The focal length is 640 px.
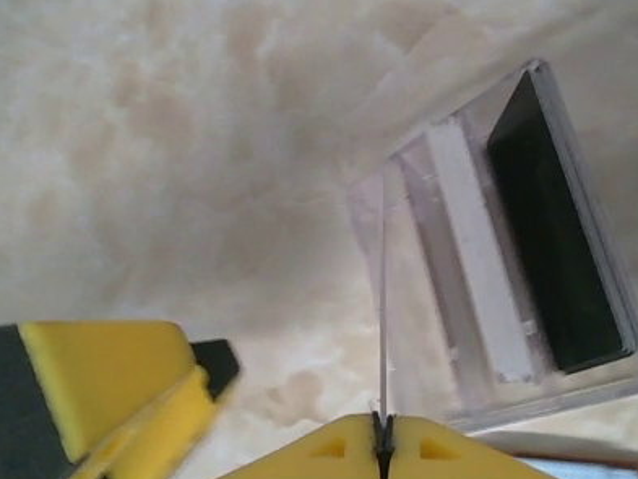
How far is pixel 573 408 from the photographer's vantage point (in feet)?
0.771

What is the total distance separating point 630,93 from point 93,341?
0.201 meters

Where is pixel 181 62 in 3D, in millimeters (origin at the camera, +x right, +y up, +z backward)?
(-93, 120, -438)

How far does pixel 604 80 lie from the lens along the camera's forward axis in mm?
236

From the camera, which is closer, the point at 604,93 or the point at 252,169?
the point at 604,93

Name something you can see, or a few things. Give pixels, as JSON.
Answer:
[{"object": "thin white card", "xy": [382, 317]}]

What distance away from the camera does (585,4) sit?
243mm

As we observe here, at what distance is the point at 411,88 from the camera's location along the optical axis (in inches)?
11.86

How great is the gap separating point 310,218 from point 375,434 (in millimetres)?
258

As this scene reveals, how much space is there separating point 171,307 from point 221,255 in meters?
0.057

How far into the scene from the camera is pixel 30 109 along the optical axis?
59.6 cm

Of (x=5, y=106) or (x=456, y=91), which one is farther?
(x=5, y=106)

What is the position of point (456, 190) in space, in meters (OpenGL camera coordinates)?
(0.044, 0.016, -0.200)

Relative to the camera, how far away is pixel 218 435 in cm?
37.5

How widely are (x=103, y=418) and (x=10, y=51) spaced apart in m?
0.592

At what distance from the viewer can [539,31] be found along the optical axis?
0.257 meters

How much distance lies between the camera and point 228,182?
1.279 feet

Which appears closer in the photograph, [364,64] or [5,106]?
[364,64]
